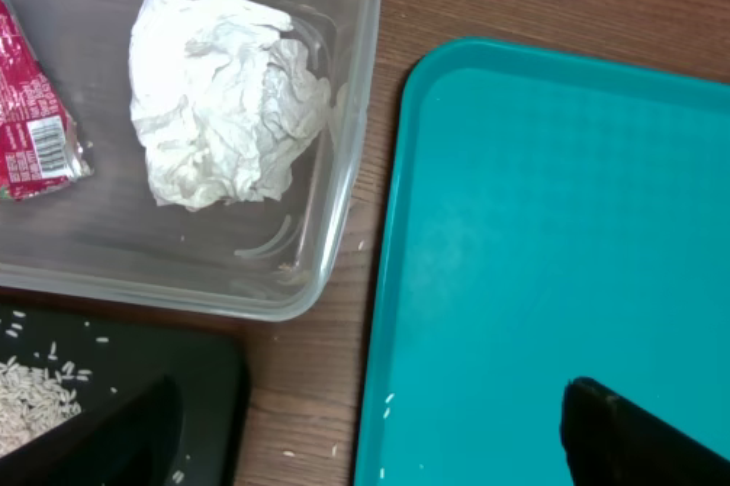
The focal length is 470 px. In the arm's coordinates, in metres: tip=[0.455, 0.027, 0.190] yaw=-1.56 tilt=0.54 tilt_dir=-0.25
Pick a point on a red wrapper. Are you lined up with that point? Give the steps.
Red wrapper: at (0, 147)
Where the gripper would land: (322, 304)
Offset right in the image ≈ -0.175 m
Offset up in the image ≈ 0.085 m
Image right, in the arm's axes = (cos(yaw), sin(yaw)) = (cos(-1.56), sin(-1.56)) = (0.011, -1.000)
Image up, in the arm's axes = (-sin(yaw), cos(yaw)) = (1.000, 0.011)
Move = offset right * image right + offset up * image up = -0.175 * (0.011, -1.000) + 0.085 * (1.000, 0.011) = (0.083, 0.176) m
New position = tip + move = (0.455, 0.027) + (0.083, 0.176) = (0.538, 0.203) m
Length of the move = sqrt(0.083^2 + 0.176^2) = 0.195 m
Lined up (within 0.02 m)? 0.195 >= 0.02, so no
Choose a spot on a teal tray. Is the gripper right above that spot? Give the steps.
Teal tray: at (603, 241)
Where the gripper would land: (322, 304)
Offset right in the image ≈ 0.183 m
Offset up in the image ≈ 0.041 m
Image right, in the arm's axes = (cos(yaw), sin(yaw)) = (cos(-1.56), sin(-1.56)) = (0.011, -1.000)
Image up, in the arm's axes = (-sin(yaw), cos(yaw)) = (1.000, 0.011)
Move = offset right * image right + offset up * image up = 0.183 * (0.011, -1.000) + 0.041 * (1.000, 0.011) = (0.043, -0.183) m
New position = tip + move = (0.455, 0.027) + (0.043, -0.183) = (0.498, -0.156) m
Length of the move = sqrt(0.043^2 + (-0.183)^2) = 0.188 m
Lined up (within 0.02 m)? 0.188 >= 0.02, so no
